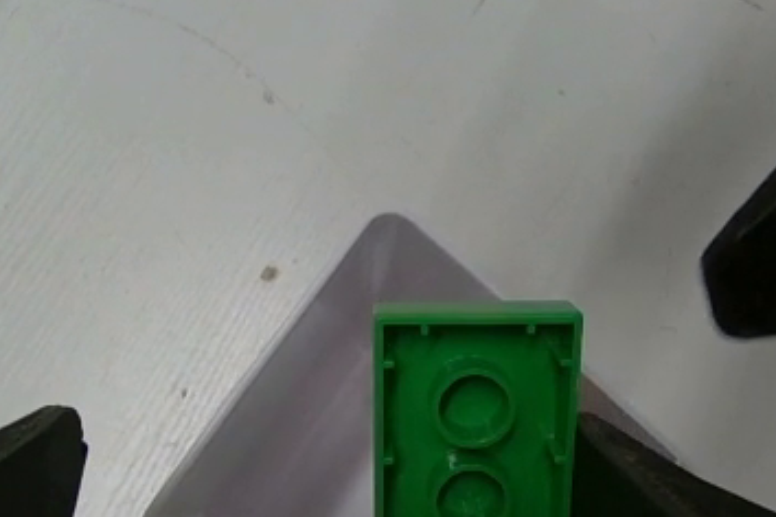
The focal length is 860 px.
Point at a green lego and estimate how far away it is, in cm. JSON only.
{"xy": [476, 380], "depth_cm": 13.3}
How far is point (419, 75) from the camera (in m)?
0.350
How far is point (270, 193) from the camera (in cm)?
33.9
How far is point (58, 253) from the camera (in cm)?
33.4
